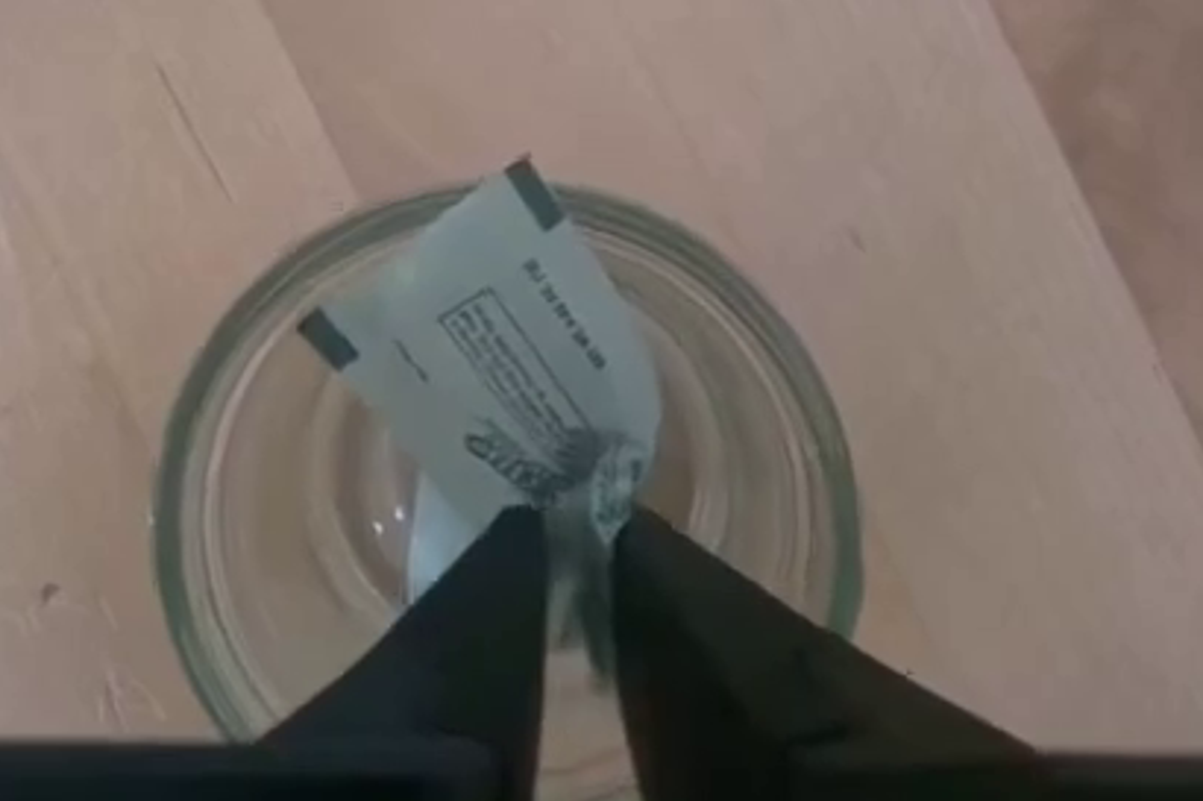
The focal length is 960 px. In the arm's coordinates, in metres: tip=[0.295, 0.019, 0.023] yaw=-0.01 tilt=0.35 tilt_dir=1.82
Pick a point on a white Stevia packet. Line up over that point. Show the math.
White Stevia packet: pixel (488, 347)
Going straight down, the gripper lands at: (573, 566)
Error right in the picture ≈ -0.010 m
Error up in the picture ≈ 0.025 m
Picture right, in the arm's axes = (cos(yaw), sin(yaw)) = (cos(-0.01), sin(-0.01)) = (1.000, -0.010)
Picture up, in the arm's axes = (-sin(yaw), cos(yaw)) = (0.010, 1.000)
Move = error right · picture right + error up · picture up = -0.010 · (1.000, -0.010) + 0.025 · (0.010, 1.000) = (-0.010, 0.025) m
New position = tip + move = (0.295, 0.019) + (-0.010, 0.025) = (0.285, 0.044) m
Distance to move = √((-0.010)² + 0.025²) = 0.027 m
Already lined up (within 0.02 m)? 0.027 ≥ 0.02, so no
